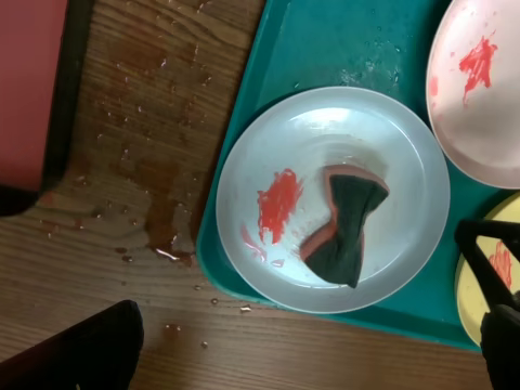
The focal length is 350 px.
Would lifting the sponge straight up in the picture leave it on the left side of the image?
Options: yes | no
no
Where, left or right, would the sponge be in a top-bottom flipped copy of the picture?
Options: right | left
right
